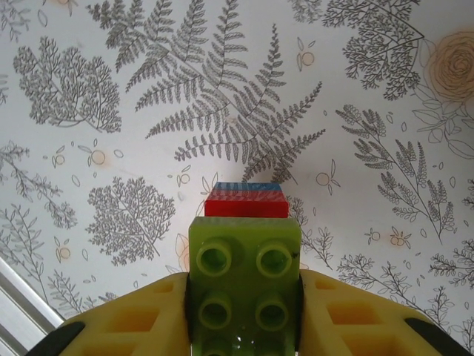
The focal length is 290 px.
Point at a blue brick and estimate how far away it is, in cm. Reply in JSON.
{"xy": [248, 186], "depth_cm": 13.0}
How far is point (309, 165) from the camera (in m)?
0.182
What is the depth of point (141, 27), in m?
0.172
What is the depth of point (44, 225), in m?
0.195
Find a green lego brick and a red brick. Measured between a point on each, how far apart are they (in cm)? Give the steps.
Green lego brick: pixel (244, 278), depth ≈ 8.2 cm
Red brick: pixel (246, 202), depth ≈ 10.4 cm
Gap across the image ≈ 2.0 cm
Depth gap = 10.4 - 8.2 = 2.2 cm
Distance = √(gap across the image² + depth gap²) = √(2.0² + 2.2²) = 3.0 cm
